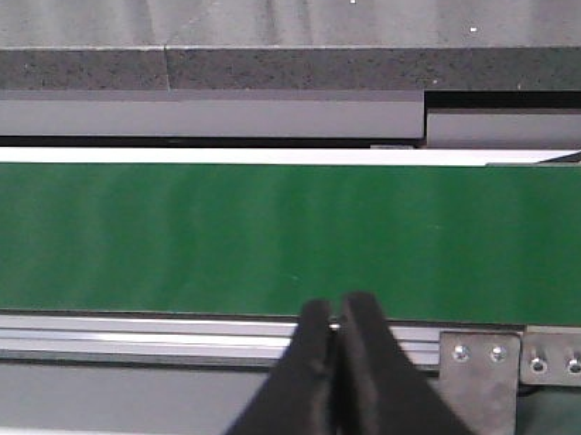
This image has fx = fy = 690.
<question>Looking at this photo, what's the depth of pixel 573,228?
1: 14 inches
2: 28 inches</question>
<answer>1</answer>
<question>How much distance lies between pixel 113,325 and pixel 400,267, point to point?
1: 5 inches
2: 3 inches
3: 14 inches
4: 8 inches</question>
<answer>1</answer>
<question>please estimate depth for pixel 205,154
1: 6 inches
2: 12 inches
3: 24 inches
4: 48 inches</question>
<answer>3</answer>
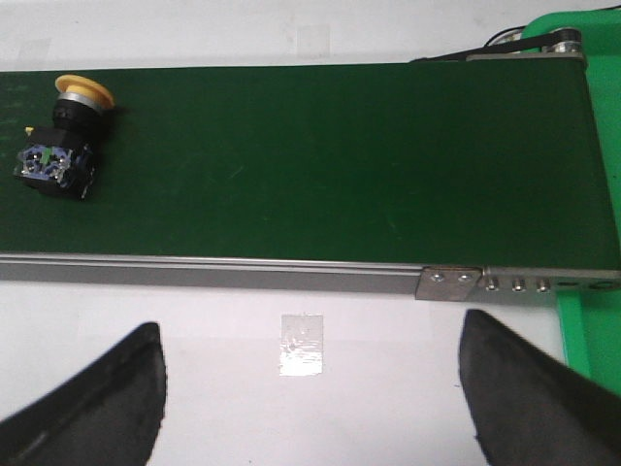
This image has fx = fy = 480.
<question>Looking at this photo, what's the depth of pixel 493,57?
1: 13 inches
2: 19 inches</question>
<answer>1</answer>
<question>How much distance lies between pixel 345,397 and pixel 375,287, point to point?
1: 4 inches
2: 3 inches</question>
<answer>2</answer>
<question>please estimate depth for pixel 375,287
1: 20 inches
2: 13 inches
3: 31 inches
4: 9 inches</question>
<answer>2</answer>
